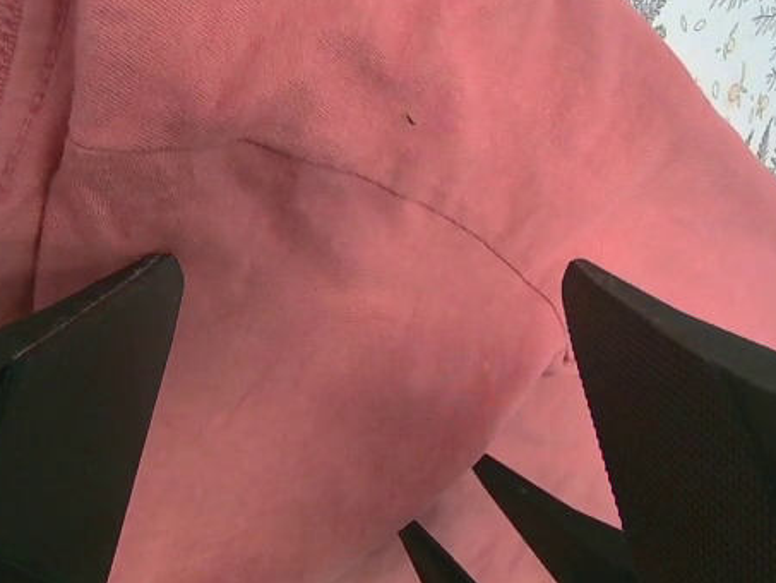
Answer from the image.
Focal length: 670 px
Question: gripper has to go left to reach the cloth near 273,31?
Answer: Yes.

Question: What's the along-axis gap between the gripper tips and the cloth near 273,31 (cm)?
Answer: 3.0

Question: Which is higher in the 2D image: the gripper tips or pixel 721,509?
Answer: The gripper tips.

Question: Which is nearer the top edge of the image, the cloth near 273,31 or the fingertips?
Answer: The cloth near 273,31.

